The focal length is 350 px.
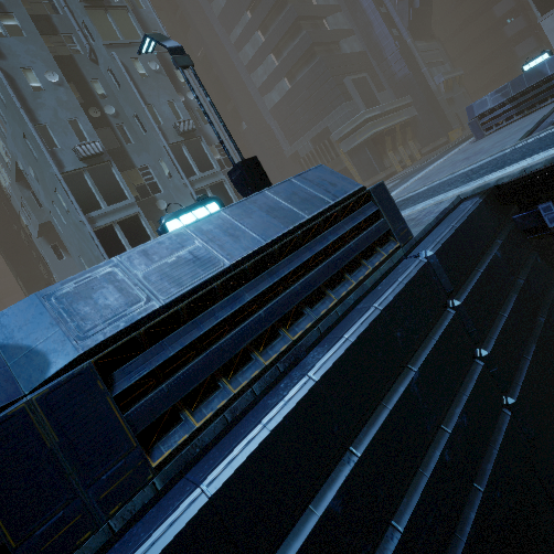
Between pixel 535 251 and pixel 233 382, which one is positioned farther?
pixel 535 251

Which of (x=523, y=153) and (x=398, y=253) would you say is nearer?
(x=398, y=253)

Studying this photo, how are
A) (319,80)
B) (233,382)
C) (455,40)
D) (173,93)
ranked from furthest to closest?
(455,40) → (319,80) → (173,93) → (233,382)

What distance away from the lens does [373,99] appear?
117 feet

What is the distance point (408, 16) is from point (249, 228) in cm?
4445

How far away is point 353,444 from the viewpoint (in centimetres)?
413

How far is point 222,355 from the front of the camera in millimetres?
3793

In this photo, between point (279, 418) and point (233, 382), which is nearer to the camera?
point (279, 418)

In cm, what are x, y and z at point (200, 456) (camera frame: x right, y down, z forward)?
(-74, 168, 342)

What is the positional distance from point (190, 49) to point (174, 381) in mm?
45089

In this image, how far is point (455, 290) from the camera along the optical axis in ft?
21.1

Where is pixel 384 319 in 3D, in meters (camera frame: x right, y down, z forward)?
(1.39, 0.54, 4.83)

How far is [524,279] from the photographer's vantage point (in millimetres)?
7878

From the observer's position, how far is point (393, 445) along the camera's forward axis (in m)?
4.39

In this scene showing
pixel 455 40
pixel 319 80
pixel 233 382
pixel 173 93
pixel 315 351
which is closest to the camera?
pixel 233 382

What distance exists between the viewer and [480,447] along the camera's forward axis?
5419mm

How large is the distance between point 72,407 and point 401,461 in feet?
11.9

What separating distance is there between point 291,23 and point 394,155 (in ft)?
53.6

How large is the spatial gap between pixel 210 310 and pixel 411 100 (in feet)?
137

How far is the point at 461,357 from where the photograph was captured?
5.71 metres

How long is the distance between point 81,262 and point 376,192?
17431 millimetres

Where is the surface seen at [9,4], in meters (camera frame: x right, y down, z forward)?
(-13.40, -13.62, 15.71)

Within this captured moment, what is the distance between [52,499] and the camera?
2683mm
